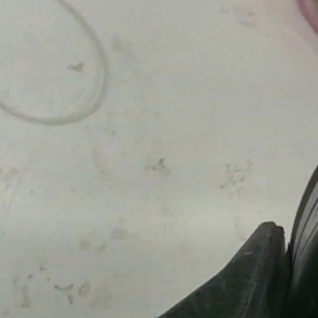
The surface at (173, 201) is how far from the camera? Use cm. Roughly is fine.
around 48 cm
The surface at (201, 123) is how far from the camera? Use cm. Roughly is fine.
around 50 cm
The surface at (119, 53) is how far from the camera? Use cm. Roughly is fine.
around 48 cm
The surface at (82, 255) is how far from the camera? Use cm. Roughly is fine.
around 45 cm
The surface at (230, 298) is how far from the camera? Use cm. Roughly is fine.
around 9 cm
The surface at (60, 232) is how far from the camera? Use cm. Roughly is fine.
around 45 cm
